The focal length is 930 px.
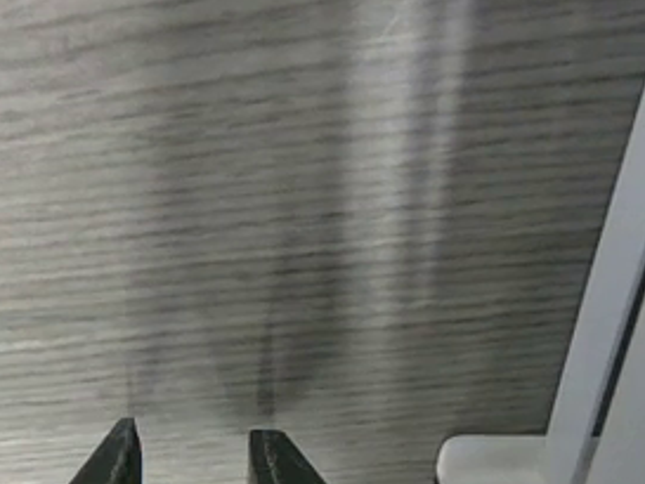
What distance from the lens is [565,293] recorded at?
14.9 centimetres

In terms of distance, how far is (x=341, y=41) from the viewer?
126mm

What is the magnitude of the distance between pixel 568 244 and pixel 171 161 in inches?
2.40

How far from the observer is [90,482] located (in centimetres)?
11.4

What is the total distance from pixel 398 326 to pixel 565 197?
3.1 centimetres

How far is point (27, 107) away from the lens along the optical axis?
0.124m

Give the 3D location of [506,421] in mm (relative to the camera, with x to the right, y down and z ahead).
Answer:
(31, 31, 160)

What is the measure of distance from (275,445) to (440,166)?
1.87 inches

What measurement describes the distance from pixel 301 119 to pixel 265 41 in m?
0.012

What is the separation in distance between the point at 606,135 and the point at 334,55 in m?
0.041

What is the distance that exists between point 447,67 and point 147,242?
49mm

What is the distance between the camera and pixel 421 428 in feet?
0.518

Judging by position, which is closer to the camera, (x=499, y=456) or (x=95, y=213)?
(x=95, y=213)

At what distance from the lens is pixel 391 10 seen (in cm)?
12.5

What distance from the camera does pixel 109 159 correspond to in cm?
12.9

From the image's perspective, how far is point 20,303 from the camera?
5.41 inches

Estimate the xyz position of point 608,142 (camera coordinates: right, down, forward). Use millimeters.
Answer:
(40, -14, 138)

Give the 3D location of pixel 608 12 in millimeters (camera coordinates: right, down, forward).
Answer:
(37, -30, 130)

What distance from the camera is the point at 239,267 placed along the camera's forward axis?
140 mm
